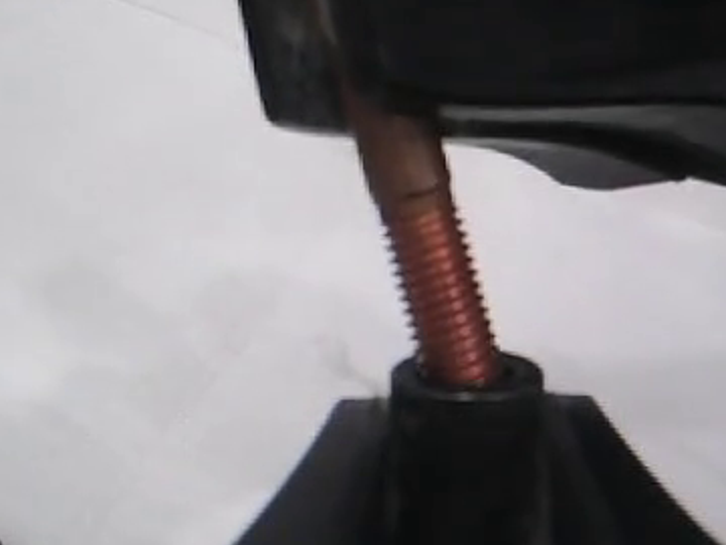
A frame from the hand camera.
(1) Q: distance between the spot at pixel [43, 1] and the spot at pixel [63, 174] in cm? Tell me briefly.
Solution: Straight line: 19.1cm.
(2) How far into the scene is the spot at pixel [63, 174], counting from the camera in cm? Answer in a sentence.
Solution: I'd say 52.9cm.
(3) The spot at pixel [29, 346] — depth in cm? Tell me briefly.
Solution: Looks like 43.7cm.
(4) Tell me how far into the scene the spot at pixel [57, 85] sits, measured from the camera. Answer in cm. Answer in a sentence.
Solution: That's 58.9cm.
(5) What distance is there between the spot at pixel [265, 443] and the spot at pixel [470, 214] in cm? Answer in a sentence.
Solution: I get 20.4cm.
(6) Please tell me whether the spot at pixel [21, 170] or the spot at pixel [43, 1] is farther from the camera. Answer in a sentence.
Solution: The spot at pixel [43, 1] is more distant.
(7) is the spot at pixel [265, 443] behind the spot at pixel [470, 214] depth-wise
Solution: no
